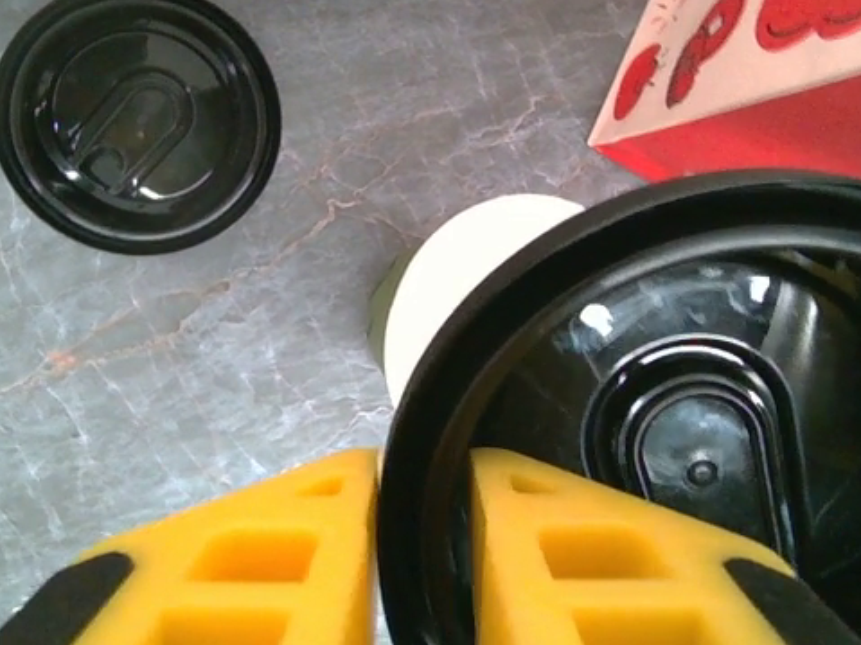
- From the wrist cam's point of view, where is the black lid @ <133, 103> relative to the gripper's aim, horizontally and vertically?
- left by 0.101 metres; up by 0.003 metres
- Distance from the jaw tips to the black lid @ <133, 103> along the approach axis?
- 0.166 metres
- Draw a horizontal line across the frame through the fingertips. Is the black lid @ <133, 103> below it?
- no
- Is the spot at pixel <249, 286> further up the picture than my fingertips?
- yes
